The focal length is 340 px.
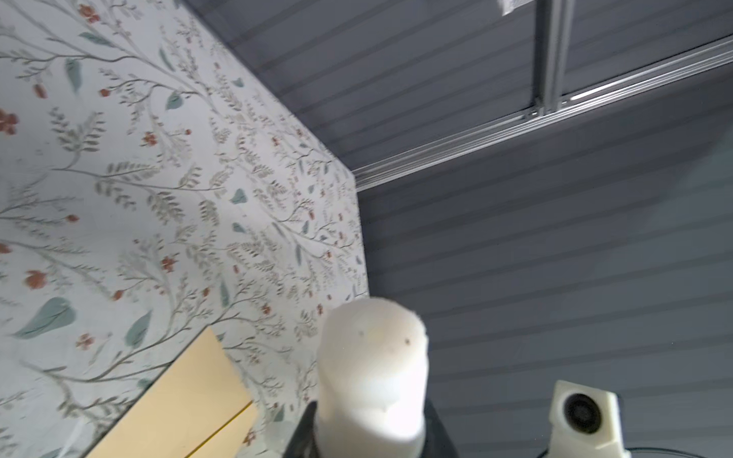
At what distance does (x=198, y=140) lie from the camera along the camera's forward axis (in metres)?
0.384

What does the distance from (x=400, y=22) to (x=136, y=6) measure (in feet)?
1.110

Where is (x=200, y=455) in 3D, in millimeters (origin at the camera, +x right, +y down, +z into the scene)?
(-142, 181, 294)

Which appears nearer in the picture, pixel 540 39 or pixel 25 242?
pixel 25 242

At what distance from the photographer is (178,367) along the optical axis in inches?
11.64

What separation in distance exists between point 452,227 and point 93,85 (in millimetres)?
631

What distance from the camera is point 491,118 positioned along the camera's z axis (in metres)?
0.741

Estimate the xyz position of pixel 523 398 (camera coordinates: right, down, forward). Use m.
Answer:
(0.278, 0.281, 0.606)

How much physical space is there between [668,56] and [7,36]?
91.6 cm

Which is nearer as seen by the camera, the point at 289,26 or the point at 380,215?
the point at 289,26

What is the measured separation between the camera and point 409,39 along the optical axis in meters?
0.539

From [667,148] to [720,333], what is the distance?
0.994 feet

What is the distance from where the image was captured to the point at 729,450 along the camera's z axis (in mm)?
487

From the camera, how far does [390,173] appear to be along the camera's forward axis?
0.838m

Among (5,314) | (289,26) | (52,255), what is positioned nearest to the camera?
(5,314)

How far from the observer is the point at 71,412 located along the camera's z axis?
22.3cm

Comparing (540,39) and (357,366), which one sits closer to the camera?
(357,366)

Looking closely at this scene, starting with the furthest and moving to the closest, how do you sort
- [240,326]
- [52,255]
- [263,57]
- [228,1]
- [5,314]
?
[263,57], [228,1], [240,326], [52,255], [5,314]

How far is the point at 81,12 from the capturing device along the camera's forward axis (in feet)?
0.961

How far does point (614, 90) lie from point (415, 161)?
40.9 cm

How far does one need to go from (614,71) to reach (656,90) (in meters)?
0.093

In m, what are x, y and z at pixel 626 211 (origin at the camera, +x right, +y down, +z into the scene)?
(0.473, -0.031, 0.619)

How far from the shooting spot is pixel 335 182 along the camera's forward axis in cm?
71.7
